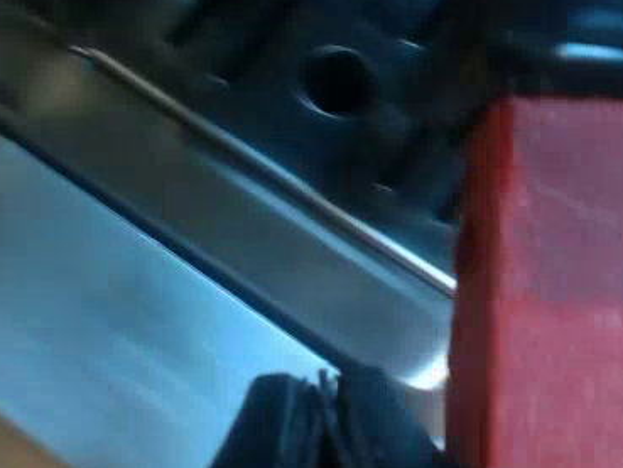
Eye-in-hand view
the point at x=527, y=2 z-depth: 4.3 in
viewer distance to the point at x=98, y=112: 9.6 in
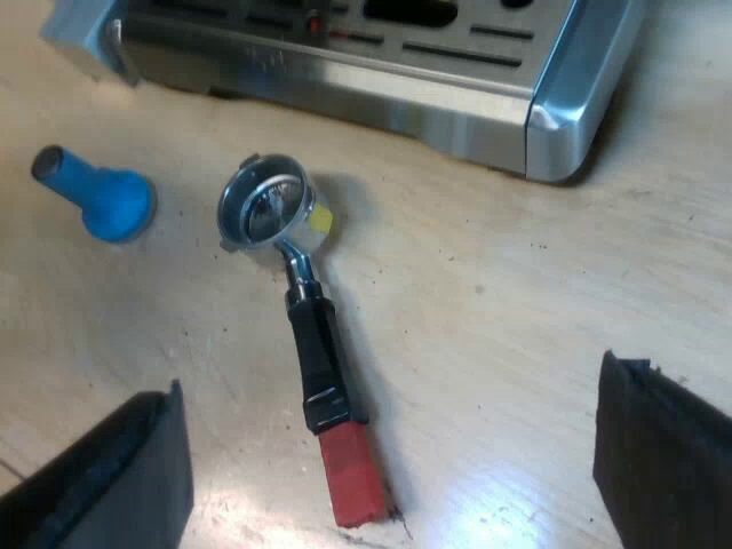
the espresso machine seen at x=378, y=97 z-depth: 14.7 in
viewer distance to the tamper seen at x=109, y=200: 17.5 in
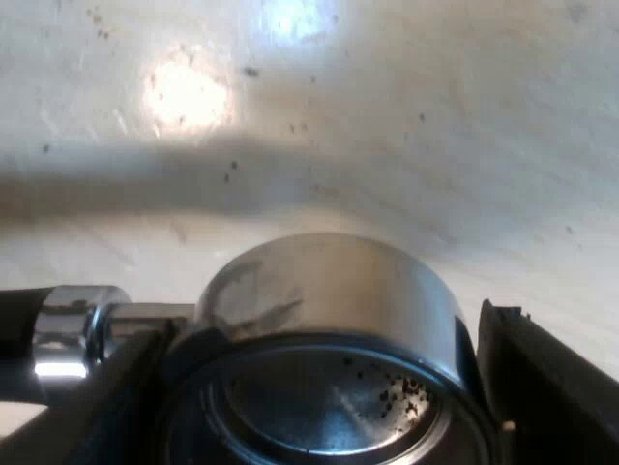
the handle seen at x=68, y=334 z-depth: 4.6 in
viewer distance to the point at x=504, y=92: 6.0 in
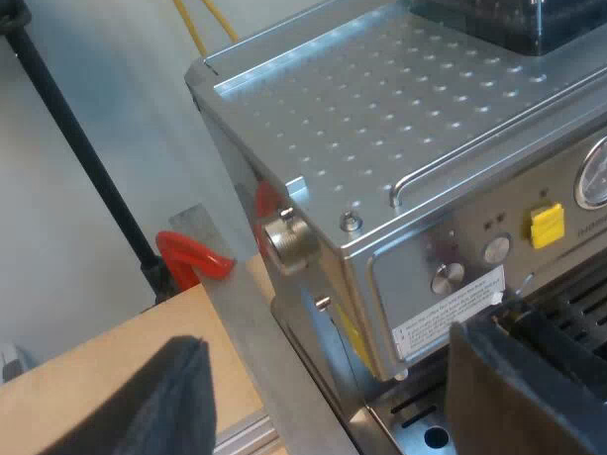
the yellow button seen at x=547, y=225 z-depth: 12.0 in
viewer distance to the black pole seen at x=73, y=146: 32.2 in
